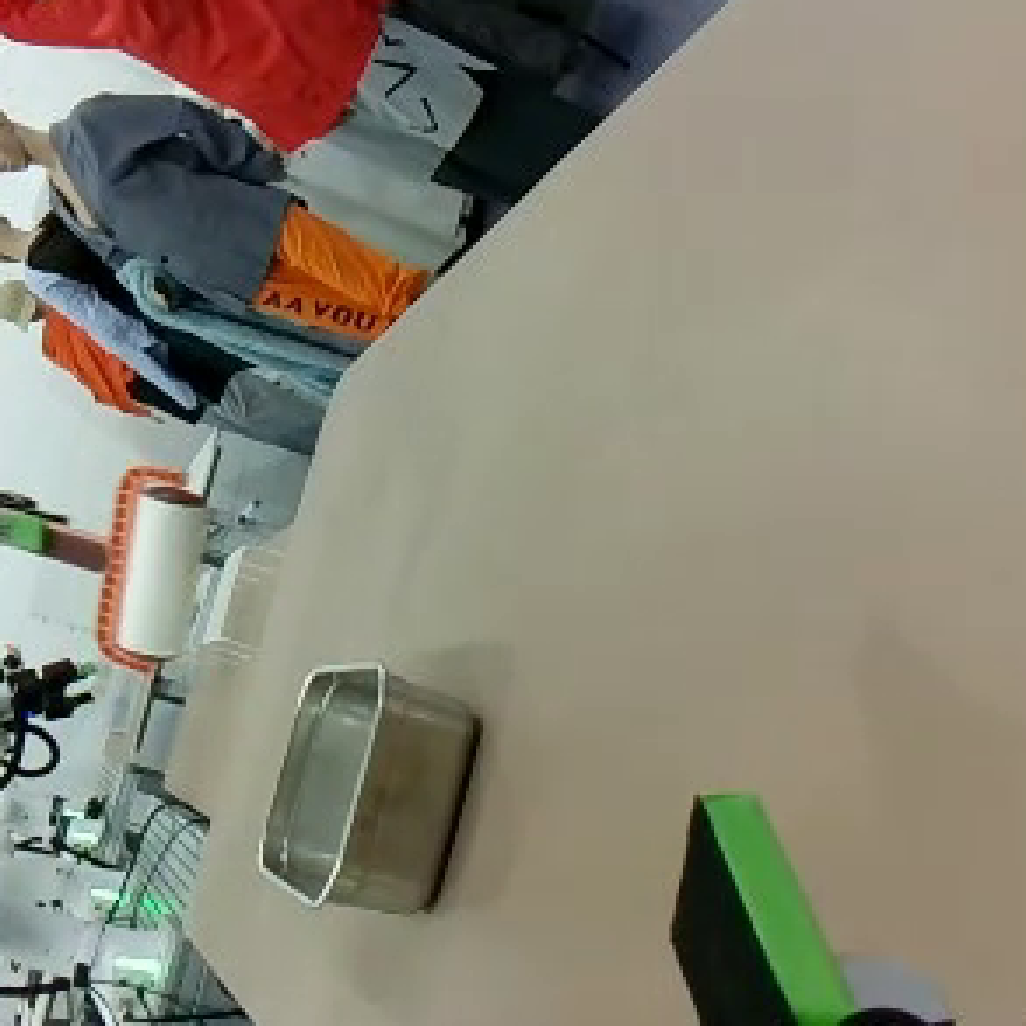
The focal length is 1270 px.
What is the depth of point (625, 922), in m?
0.428
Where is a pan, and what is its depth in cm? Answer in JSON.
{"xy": [379, 782], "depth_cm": 59.0}
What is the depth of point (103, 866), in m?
3.132
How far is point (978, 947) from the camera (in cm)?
26.5
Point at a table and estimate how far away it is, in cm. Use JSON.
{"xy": [912, 334], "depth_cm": 37.4}
